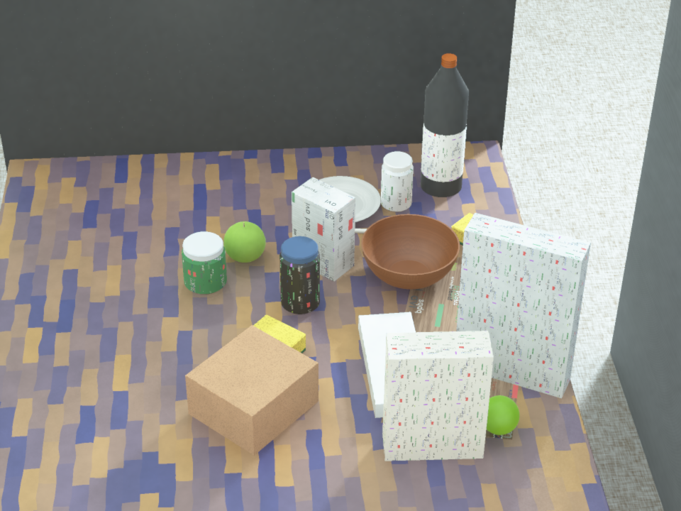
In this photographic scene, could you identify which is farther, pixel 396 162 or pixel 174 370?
pixel 396 162

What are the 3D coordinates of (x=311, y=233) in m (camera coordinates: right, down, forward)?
(-0.056, -0.041, 2.667)

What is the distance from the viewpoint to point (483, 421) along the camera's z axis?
227.9cm

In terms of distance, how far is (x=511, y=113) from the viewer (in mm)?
4415

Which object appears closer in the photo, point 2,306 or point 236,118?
point 2,306

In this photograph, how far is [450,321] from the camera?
8.548 feet

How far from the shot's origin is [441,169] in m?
2.870

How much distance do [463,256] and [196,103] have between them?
86.2 cm

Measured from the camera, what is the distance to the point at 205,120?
2.989 metres

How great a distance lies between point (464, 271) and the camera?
236.8 centimetres

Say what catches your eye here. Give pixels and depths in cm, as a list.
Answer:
- ball [502, 415]: 233.5 cm
- jar [203, 262]: 261.2 cm

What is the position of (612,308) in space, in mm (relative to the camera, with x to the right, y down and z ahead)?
(719, 140, 3679)

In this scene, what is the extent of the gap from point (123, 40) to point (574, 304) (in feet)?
3.680

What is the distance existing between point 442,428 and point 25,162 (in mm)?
1210

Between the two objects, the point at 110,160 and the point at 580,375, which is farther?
the point at 580,375

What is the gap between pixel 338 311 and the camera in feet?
8.623

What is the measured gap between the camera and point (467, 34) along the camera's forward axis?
2909 mm

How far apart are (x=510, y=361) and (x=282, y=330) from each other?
1.359 feet
